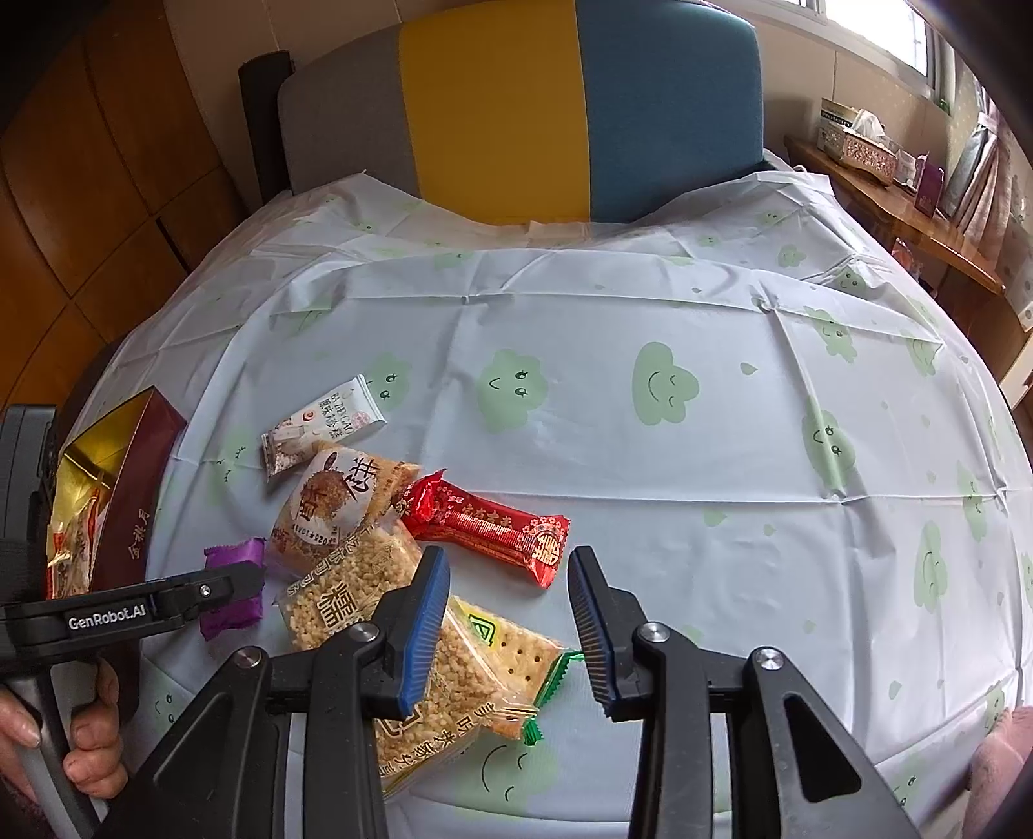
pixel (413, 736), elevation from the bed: 4 centimeters
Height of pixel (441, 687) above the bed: 4 centimeters
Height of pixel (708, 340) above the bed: 0 centimeters
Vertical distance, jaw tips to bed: 6 centimeters
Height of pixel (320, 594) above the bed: 4 centimeters
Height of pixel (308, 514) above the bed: 2 centimeters
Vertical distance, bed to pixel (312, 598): 4 centimeters
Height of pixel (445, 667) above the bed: 4 centimeters
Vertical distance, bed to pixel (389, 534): 4 centimeters
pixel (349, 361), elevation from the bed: 0 centimeters
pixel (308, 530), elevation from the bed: 2 centimeters
